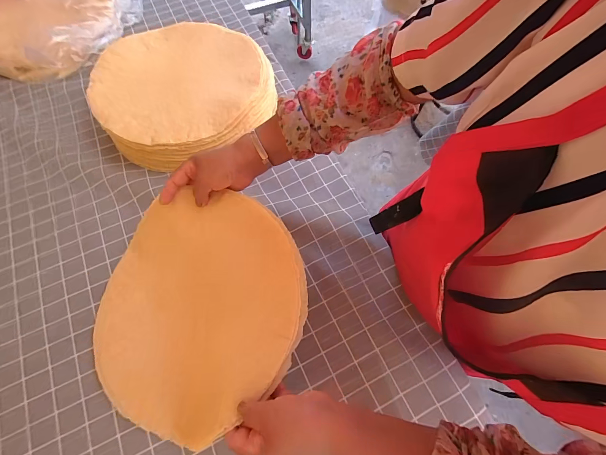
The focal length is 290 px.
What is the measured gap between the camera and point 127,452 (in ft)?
1.388

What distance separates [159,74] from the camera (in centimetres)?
64.8

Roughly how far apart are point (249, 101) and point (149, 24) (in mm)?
514

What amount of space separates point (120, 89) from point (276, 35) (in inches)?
60.39

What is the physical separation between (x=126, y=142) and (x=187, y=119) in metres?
0.125

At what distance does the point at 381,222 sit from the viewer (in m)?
0.484

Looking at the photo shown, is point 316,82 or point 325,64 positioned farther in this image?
point 325,64

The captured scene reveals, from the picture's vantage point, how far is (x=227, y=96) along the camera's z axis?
2.015ft

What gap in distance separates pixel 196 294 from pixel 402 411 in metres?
0.350

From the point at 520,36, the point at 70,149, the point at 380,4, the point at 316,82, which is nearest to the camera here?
the point at 520,36

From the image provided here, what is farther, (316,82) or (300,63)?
(300,63)

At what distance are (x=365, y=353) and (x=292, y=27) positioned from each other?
1.944 metres

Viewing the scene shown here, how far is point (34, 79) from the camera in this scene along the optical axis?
0.727 meters

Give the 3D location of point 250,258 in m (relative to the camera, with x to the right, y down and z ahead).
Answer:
(-0.074, 0.043, 0.417)

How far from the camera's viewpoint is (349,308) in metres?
0.492

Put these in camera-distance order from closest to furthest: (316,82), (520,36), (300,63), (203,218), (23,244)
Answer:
1. (520,36)
2. (316,82)
3. (203,218)
4. (23,244)
5. (300,63)

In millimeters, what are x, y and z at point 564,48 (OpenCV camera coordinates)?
(152, -104, 171)

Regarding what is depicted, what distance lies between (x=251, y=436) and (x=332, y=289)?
0.251 m

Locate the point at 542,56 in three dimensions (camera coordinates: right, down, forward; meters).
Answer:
(0.148, -0.106, 0.181)

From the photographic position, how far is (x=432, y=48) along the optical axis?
245mm

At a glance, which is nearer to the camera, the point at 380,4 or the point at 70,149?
the point at 70,149

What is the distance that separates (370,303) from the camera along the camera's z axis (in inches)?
19.44

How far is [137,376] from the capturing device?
17.67 inches
